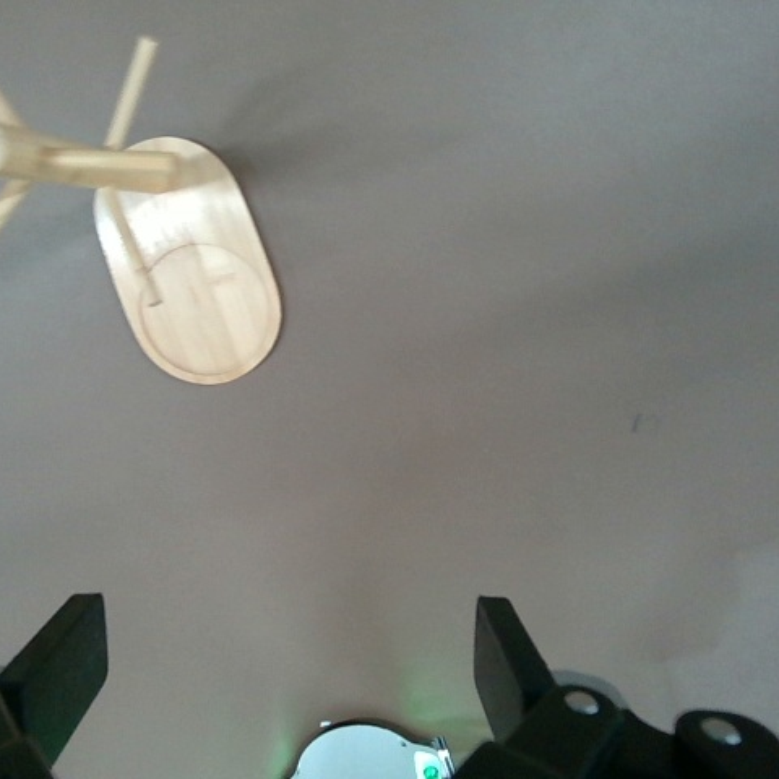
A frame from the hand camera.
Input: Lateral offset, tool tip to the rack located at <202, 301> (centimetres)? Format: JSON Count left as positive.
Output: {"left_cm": 10.6}
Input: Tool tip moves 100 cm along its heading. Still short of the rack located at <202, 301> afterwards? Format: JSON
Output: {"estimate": false}
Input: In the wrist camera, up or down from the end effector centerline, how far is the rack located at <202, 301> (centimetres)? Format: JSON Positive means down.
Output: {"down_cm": -11.2}
